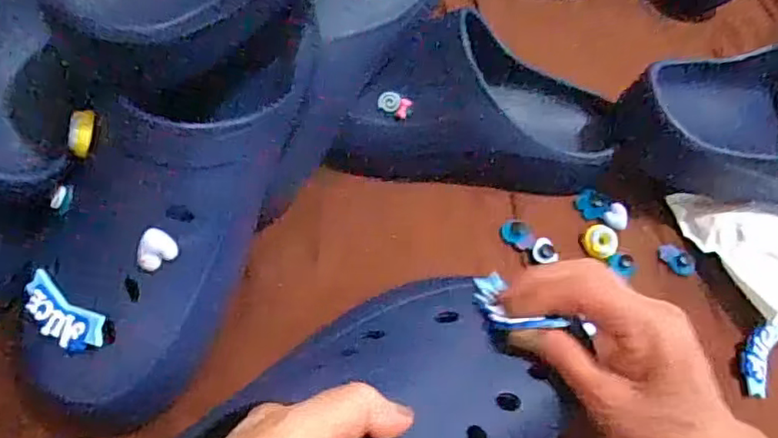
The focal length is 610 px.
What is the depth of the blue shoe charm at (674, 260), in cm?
43.7
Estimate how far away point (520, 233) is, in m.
0.434
